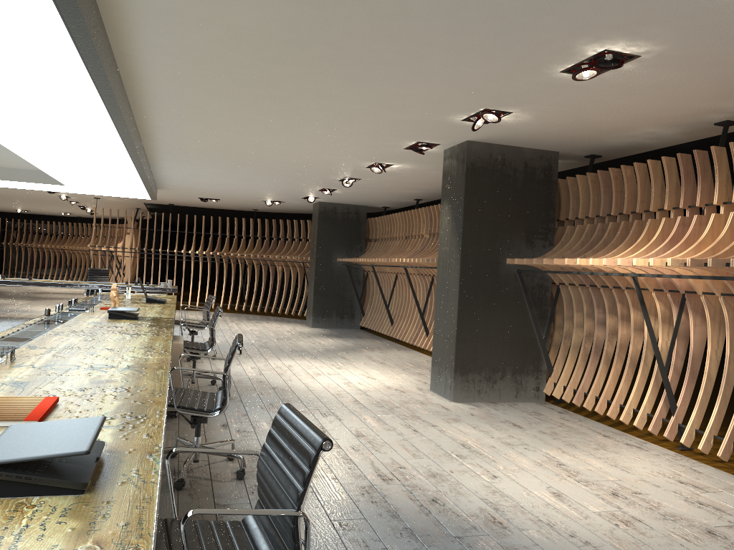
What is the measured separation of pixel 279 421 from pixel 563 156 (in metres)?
6.02

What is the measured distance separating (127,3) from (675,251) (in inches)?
176

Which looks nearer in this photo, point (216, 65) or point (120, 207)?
point (216, 65)

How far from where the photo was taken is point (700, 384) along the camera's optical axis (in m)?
9.09

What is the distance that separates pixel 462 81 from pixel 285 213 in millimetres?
15047

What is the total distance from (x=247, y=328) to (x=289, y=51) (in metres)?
9.35

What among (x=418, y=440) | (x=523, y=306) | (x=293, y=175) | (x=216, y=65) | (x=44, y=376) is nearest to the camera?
(x=44, y=376)

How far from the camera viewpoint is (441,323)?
7.10 m

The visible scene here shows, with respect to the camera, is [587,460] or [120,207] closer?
[587,460]

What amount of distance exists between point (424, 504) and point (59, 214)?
2445 centimetres

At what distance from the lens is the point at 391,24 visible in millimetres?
3702

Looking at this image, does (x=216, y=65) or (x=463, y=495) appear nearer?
(x=463, y=495)

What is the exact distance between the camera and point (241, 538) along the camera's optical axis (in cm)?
206

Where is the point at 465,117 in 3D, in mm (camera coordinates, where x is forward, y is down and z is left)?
(5758, -1333, -893)

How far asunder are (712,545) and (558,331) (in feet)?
13.1

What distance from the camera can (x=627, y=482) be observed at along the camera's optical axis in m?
4.33

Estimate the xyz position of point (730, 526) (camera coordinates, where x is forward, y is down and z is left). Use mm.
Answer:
(3625, 1499, -2075)

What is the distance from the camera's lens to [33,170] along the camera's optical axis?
1132 cm

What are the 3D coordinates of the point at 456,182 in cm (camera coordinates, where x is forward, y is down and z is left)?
(693, -89, -98)

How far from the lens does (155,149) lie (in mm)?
8455

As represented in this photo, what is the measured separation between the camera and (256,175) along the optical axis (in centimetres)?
1044

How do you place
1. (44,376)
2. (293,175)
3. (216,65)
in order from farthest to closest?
(293,175), (216,65), (44,376)

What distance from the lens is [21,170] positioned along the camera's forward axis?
11.3 metres
